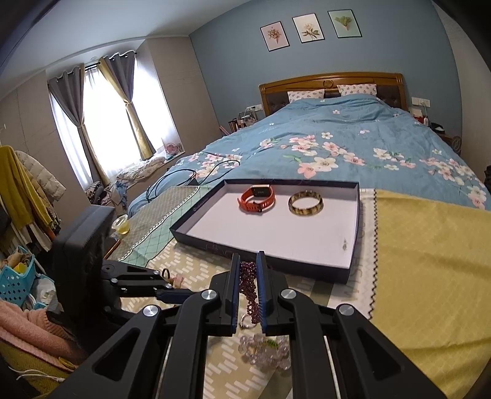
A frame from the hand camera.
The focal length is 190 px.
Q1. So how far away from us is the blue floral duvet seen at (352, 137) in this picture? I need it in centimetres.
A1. Approx. 81.0cm.

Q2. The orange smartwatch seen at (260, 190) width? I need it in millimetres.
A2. Approx. 72mm.

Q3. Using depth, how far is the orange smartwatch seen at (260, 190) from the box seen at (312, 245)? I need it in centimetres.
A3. Approx. 17.3cm.

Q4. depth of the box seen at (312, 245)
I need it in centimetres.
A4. Approx. 24.8cm.

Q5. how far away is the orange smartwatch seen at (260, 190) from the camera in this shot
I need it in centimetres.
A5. Approx. 38.0cm.

